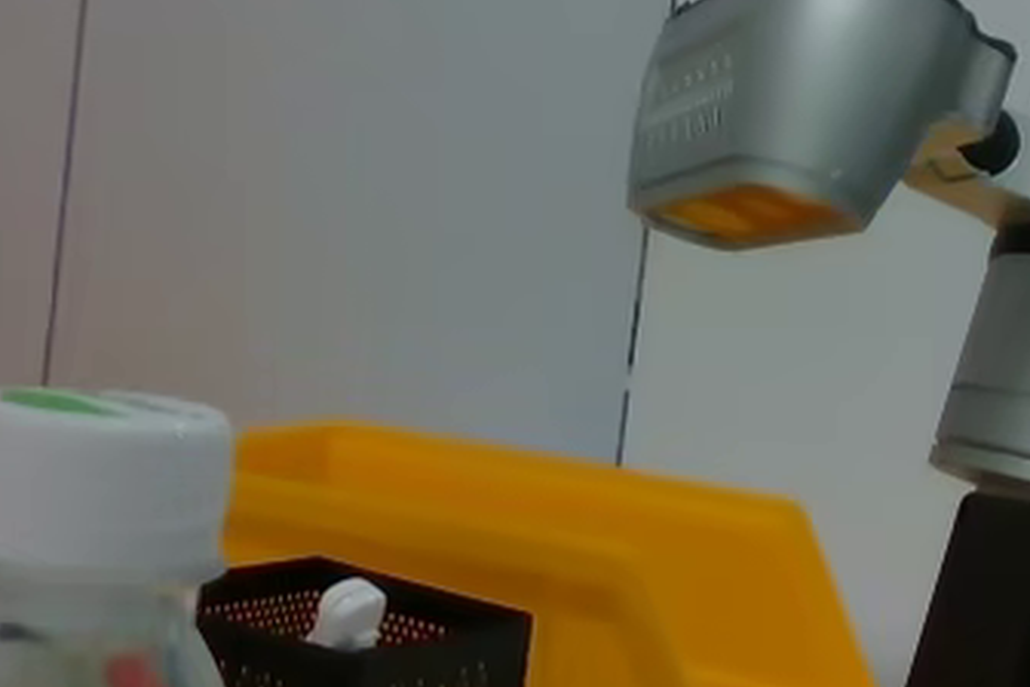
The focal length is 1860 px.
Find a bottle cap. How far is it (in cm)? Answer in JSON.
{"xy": [72, 479], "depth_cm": 21.5}
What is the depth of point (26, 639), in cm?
22.0
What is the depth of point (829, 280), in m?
0.925
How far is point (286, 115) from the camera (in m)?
0.703
